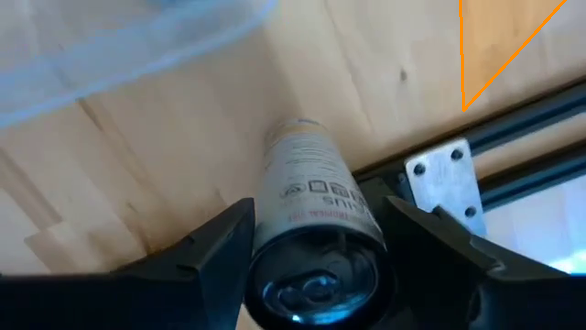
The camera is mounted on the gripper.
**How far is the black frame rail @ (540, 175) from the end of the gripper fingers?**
approx. 24.5 centimetres

